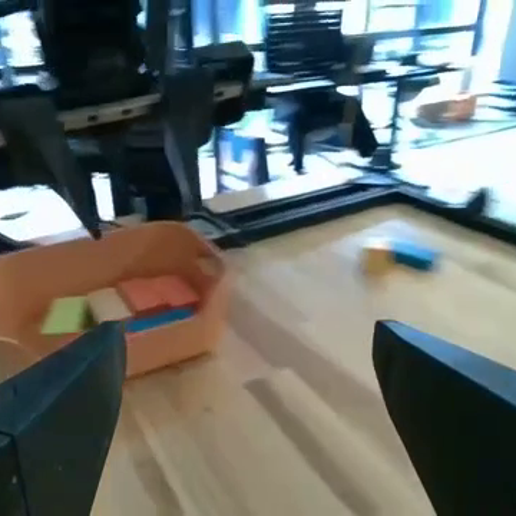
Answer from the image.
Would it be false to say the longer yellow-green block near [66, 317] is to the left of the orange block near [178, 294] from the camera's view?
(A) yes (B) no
B

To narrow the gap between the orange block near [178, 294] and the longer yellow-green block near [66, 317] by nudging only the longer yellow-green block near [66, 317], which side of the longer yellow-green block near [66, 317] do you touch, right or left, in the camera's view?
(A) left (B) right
A

